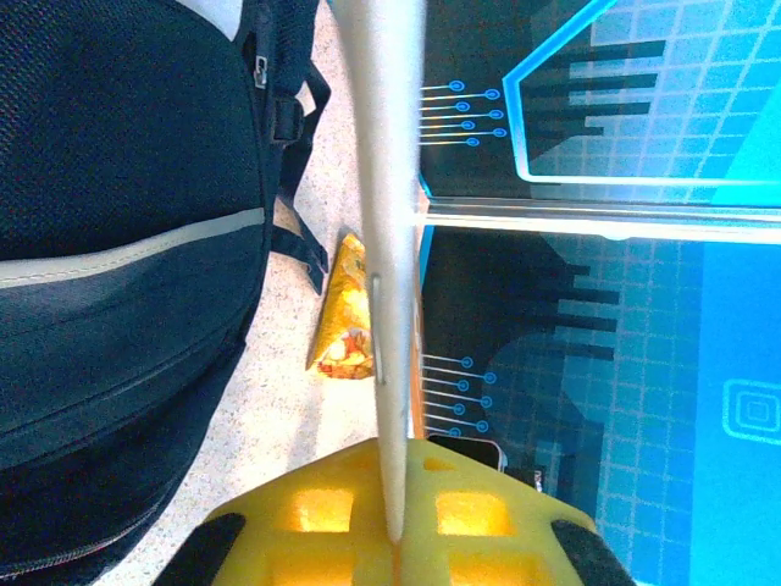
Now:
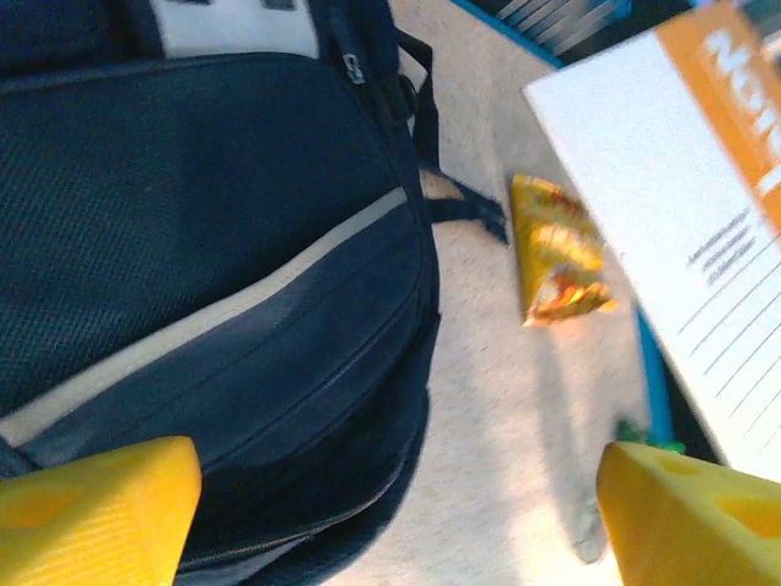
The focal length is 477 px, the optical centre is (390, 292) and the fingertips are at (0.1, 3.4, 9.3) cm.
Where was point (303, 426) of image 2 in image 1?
[62, 433]
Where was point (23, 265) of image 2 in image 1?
out of view
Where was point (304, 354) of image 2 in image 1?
[101, 350]
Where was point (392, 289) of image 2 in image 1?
[218, 306]
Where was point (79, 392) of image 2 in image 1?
out of view
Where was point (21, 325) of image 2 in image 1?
out of view
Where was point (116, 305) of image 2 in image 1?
out of view
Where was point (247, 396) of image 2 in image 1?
[20, 381]
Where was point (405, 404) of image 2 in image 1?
[184, 430]
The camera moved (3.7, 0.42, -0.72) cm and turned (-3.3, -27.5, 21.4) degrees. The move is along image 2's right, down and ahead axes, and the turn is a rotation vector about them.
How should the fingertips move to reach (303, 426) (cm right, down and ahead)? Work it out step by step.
Same point in image 1: (62, 433)
Lens distortion: small
Without the rotation = (62, 433) rotated by (3.3, 27.5, -21.4) degrees = (383, 438)
Shift in x = 383 - 303 = 80 px
Pixels from centre = 383 - 390 = -7 px
Depth = (focal length * move right - pixels from centre * move ahead) / shift = (477 * 3.7 - (-7) * (-0.72)) / 80 = (1764.9 - 5.04) / 80 = 1759.86 / 80 = 22.0 cm
Right of the camera = (x - centre x) * depth / focal length = (303 - 390) * 22.0 / 477 = -4.0 cm
Down from the camera = (y - centre y) * depth / focal length = (426 - 292) * 22.0 / 477 = 6.2 cm
From the fingertips = (right, down, depth) - fingertips = (-4.0, 6.2, 22.0) - (0.1, 3.4, 9.3) = (-4.1, 2.8, 12.7) cm
Would closing now pinch that exact spot? no
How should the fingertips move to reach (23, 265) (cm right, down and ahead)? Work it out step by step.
Same point in image 1: out of view, so can't triangulate
Estimated depth ≈ 14.5 cm
Right of the camera = (x - centre x) * depth / focal length = (23 - 390) * 14.5 / 477 = -11.2 cm
Down from the camera = (y - centre y) * depth / focal length = (265 - 292) * 14.5 / 477 = -0.8 cm
From the fingertips = (right, down, depth) - fingertips = (-11.2, -0.8, 14.5) - (0.1, 3.4, 9.3) = (-11.3, -4.2, 5.2) cm
Would closing now pinch that exact spot? no
